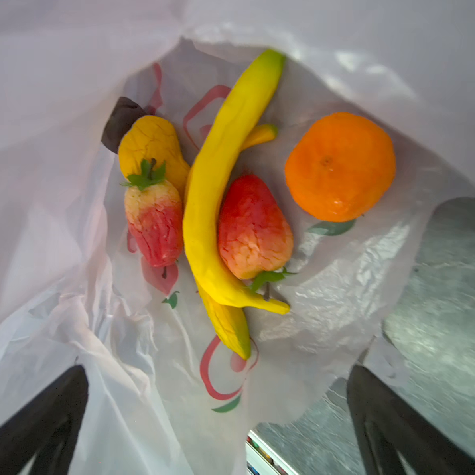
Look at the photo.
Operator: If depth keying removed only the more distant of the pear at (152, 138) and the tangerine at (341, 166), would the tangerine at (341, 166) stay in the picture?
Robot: yes
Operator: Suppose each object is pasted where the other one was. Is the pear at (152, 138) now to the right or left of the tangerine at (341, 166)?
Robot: right
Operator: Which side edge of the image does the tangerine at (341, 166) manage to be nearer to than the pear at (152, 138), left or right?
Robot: right
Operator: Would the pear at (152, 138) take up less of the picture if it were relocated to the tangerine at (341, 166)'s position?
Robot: no
